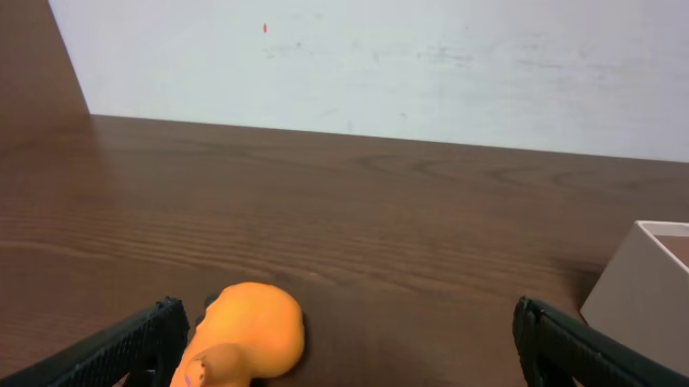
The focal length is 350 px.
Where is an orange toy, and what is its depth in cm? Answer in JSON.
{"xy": [244, 347], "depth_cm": 20.6}
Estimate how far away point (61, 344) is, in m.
0.26
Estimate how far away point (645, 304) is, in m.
0.23
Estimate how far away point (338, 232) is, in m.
0.39
